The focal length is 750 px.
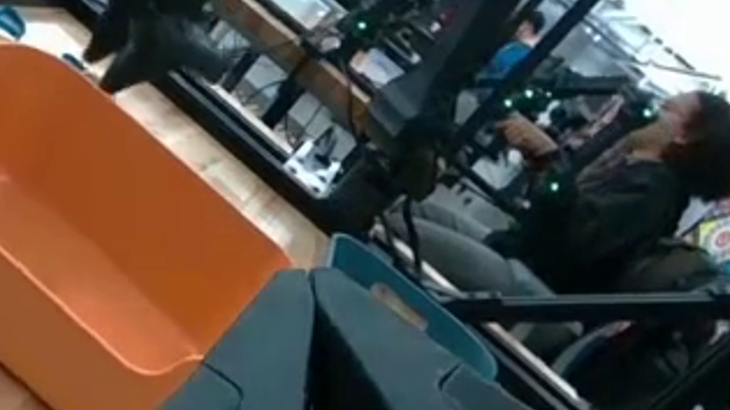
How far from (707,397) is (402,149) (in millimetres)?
386

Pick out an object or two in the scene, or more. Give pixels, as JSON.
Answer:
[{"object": "person", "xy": [659, 170]}]

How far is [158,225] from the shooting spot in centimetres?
41.9

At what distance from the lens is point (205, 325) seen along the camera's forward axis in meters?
0.42

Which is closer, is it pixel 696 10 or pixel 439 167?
pixel 439 167

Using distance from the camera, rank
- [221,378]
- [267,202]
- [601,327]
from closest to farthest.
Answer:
[221,378] < [267,202] < [601,327]

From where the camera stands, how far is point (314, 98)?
2.00 meters

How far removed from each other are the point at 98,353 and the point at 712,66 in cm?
470.5

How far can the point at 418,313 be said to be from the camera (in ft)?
1.82

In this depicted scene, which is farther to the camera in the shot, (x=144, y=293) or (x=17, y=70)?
(x=144, y=293)

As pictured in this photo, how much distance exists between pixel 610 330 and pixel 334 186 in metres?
0.35

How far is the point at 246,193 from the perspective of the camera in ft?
2.35

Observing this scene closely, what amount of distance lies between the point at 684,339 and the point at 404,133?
373 millimetres

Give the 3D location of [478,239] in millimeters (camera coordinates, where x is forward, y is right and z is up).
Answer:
(2411, 338, -105)

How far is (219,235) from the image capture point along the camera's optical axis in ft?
1.37

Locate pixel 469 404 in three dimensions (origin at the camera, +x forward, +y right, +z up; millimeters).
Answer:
(69, 9, -17)

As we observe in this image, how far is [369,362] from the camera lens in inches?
3.03

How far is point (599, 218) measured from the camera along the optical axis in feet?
6.89
